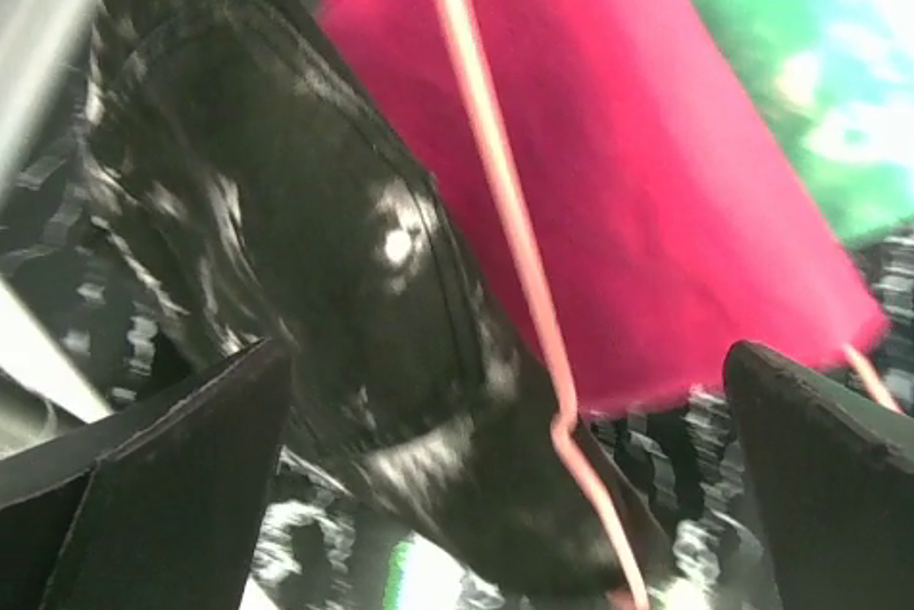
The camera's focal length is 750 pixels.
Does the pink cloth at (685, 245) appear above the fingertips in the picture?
Yes.
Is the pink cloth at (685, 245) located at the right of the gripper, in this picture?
Yes.
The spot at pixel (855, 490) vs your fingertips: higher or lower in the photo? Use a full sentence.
The spot at pixel (855, 490) is lower in the photo.
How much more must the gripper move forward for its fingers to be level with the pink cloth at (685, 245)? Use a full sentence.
The along-axis distance from the fingertips to the pink cloth at (685, 245) works out to 106 millimeters.
